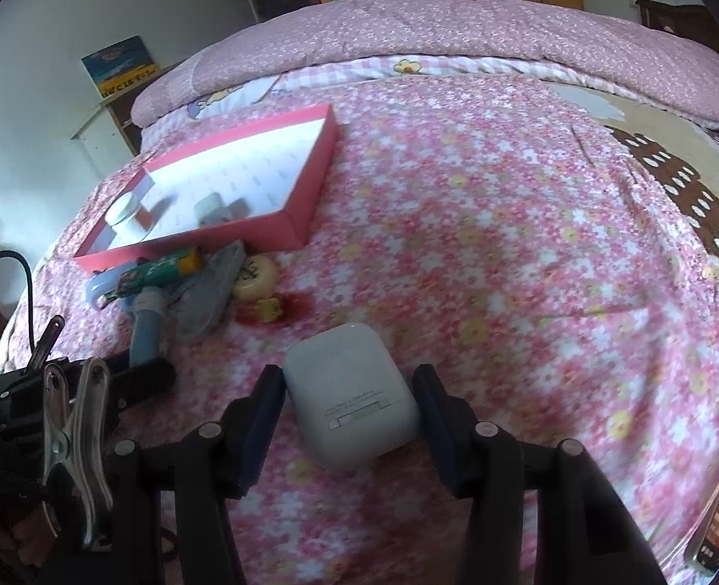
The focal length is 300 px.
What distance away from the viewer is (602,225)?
0.151 m

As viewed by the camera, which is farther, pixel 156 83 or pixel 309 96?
pixel 156 83

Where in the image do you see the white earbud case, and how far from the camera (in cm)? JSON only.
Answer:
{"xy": [350, 391], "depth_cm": 10.2}

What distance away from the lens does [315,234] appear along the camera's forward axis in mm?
193

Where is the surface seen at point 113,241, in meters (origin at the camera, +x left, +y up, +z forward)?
(0.294, 0.062, 0.272)

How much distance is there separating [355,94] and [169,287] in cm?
39.0

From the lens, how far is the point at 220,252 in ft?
0.578

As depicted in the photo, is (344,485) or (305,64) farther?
(305,64)

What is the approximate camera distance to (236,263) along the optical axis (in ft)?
0.545

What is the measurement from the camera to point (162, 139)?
44.5 cm

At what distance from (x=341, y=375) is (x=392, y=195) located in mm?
139

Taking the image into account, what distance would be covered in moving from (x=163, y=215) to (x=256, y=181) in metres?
0.115

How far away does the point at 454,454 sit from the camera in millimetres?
69

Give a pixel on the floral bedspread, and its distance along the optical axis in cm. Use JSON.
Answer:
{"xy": [498, 258], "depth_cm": 15.3}

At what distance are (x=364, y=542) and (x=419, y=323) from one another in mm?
100

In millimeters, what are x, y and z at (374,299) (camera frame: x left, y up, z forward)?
(-7, -3, 154)

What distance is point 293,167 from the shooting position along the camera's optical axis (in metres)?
0.251

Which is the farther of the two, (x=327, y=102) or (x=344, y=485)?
(x=327, y=102)

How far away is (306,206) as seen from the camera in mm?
191
